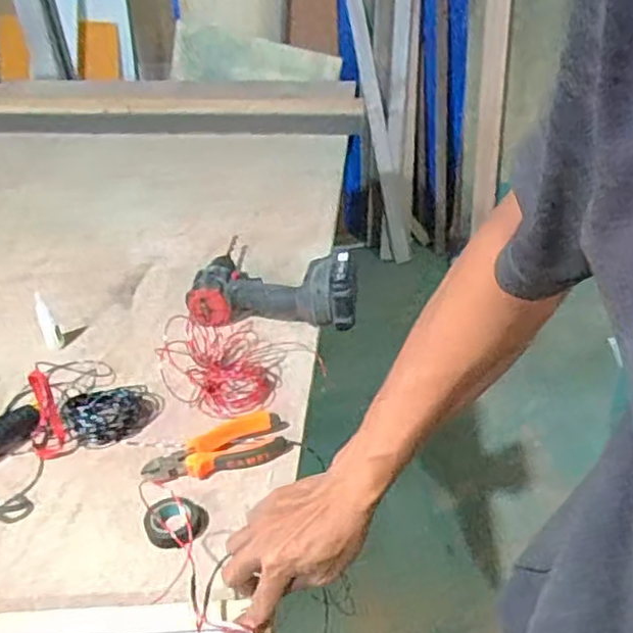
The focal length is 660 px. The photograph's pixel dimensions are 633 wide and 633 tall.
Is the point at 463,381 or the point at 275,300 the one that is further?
the point at 275,300

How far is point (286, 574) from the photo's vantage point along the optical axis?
0.502 meters

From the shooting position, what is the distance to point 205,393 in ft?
2.687

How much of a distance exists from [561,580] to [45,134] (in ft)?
6.188

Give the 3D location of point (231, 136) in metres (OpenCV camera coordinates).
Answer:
(-0.214, -0.455, 1.783)

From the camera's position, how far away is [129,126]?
74.31 inches

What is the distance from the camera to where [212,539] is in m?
0.650

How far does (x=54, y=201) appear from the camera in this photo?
4.830 feet

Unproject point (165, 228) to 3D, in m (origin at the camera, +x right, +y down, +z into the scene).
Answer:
(-0.292, -0.168, 1.352)

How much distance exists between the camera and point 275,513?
0.527 meters

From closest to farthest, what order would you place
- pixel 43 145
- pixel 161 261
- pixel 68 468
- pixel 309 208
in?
pixel 68 468
pixel 161 261
pixel 309 208
pixel 43 145

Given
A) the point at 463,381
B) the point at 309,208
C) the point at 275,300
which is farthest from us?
the point at 309,208

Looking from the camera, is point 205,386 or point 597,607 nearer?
point 597,607

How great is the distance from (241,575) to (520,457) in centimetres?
153.7

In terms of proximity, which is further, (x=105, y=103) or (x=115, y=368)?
(x=105, y=103)

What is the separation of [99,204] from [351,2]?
1.706 meters

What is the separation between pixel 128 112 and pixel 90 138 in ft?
0.424

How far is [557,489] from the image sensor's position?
6.206ft

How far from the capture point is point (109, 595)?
1.972 ft

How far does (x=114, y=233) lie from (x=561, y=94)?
3.910ft

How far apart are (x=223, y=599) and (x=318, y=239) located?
0.782 m

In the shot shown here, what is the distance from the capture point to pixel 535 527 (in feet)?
5.956

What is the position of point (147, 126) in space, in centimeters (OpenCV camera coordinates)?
(-44.4, -49.7, 186.7)
